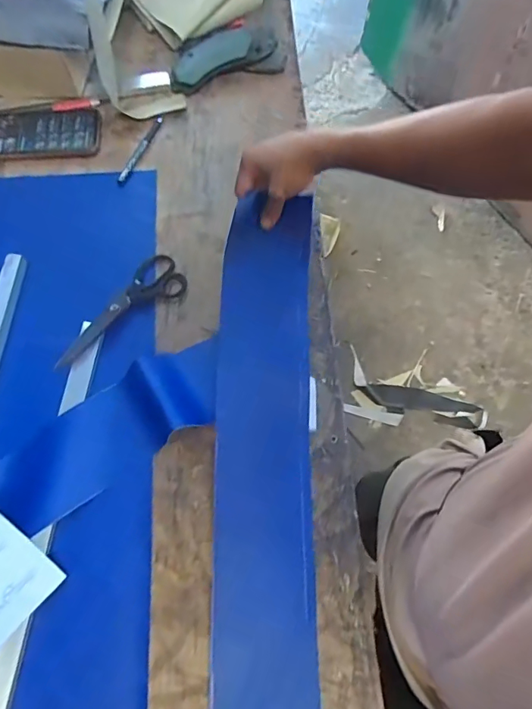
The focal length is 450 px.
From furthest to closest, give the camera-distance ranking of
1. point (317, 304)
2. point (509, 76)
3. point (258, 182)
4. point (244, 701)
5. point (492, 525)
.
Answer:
point (509, 76)
point (317, 304)
point (258, 182)
point (244, 701)
point (492, 525)

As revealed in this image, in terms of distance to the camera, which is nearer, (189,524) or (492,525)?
(492,525)

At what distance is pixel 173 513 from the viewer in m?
0.525

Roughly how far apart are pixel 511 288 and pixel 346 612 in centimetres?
144.9

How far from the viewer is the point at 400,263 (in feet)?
5.315

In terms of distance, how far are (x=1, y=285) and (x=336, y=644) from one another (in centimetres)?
58.0

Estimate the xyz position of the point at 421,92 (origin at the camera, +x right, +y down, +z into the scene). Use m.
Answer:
(0.602, -1.014, 1.749)

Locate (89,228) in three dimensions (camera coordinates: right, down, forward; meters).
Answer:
(-0.254, -0.182, 0.652)

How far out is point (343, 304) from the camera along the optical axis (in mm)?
1566

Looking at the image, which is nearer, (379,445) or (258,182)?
(258,182)

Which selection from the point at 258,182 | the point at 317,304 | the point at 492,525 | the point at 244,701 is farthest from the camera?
the point at 317,304

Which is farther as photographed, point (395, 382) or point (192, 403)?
point (395, 382)

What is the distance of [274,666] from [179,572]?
145 mm

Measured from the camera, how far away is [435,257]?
1611mm

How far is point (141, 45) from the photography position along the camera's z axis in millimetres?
743

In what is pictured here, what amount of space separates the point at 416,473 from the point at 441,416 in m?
1.027

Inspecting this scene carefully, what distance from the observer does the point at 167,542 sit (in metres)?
0.510

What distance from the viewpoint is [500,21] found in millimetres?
1409

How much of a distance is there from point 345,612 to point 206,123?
69.6 centimetres

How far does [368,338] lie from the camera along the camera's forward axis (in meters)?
1.543

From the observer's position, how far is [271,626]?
1.670 ft

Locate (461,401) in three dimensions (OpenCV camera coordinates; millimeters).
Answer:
(634, 153, 1464)

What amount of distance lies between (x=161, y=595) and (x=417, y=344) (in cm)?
125.7
